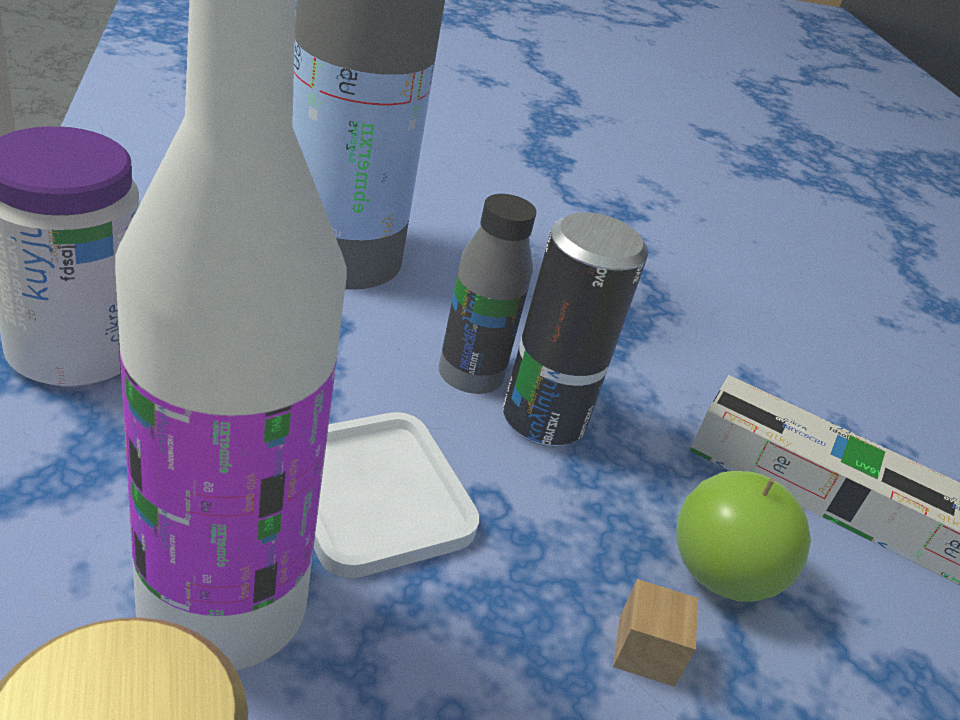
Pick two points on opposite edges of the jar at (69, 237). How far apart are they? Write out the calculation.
True size ≈ 13.8 cm
Endpoints: (69, 127), (69, 386)
Size in pixels = 386 − 127 = 259 px
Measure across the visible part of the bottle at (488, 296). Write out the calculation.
True size ≈ 12.6 cm
Endpoints: (465, 391), (514, 195)
Size in pixels = √((514 − 465)² + (391 − 195)²) = 202 px
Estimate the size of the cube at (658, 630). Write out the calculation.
True size ≈ 4.2 cm
Endpoints: (644, 676), (671, 590)
Size in pixels = √((671 − 644)² + (676 − 590)²) = 90 px
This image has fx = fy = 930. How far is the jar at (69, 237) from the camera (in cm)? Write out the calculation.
Depth = focal length × true size / size in pixels = 930 × 13.8 / 259 = 49.6 cm
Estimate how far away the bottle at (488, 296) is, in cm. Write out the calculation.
Depth = focal length × true size / size in pixels = 930 × 12.6 / 202 = 58.0 cm
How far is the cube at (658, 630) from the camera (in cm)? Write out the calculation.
Depth = focal length × true size / size in pixels = 930 × 4.2 / 90 = 43.4 cm
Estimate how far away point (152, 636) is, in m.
0.285
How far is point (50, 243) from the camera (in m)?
0.453
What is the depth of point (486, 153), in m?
0.851
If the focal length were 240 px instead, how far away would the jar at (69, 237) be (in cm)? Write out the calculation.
Depth = focal length × true size / size in pixels = 240 × 13.8 / 259 = 12.8 cm
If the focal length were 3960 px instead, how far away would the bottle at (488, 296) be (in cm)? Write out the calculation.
Depth = focal length × true size / size in pixels = 3960 × 12.6 / 202 = 247.0 cm
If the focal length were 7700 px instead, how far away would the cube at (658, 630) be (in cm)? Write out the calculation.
Depth = focal length × true size / size in pixels = 7700 × 4.2 / 90 = 359.3 cm
